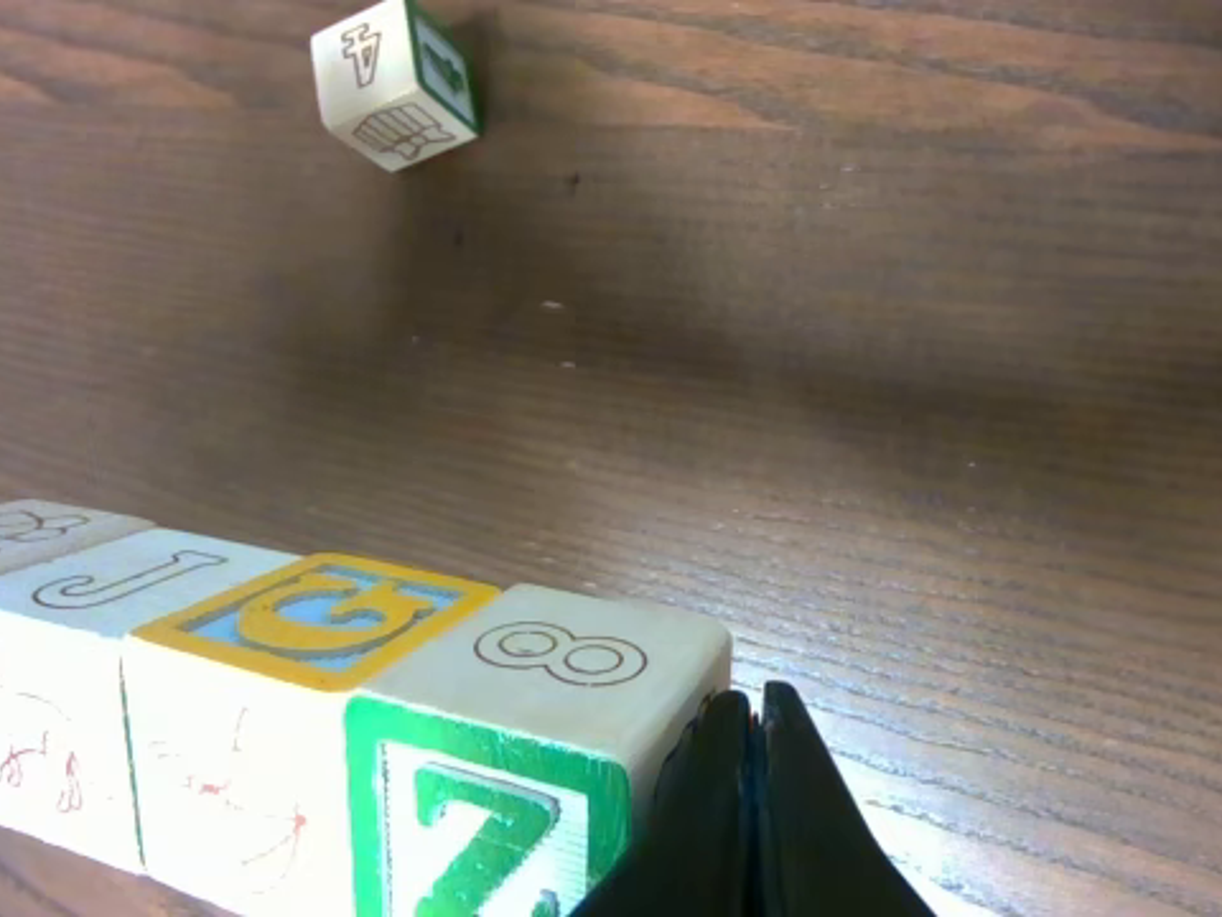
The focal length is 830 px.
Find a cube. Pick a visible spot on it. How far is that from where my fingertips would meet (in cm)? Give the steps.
Where the fingertips would meet: pixel (729, 758), depth ≈ 9.5 cm
Cube: pixel (390, 64), depth ≈ 21.0 cm
Forward = object depth - fingertip depth = 21.0 - 9.5 = 11.5 cm
Right of the fingertips ≈ -8.7 cm
Down from the fingertips ≈ -13.5 cm
Straight-line distance = sqrt(forward^2 + right^2 + down^2) = sqrt(11.5^2 + (-8.7)^2 + (-13.5)^2) = 19.8 cm
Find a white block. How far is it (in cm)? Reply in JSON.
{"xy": [34, 627], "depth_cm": 9.5}
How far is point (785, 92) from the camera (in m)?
0.213
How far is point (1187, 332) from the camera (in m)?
0.181
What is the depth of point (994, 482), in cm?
18.8
